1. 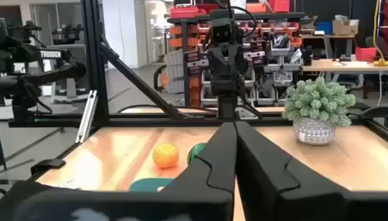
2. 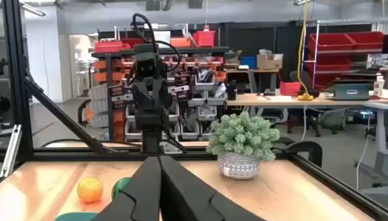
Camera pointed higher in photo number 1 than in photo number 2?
No
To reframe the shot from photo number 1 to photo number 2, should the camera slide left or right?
Right
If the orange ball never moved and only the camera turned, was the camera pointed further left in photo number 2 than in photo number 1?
No
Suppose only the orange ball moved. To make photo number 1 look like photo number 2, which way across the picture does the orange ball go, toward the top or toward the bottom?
Toward the bottom
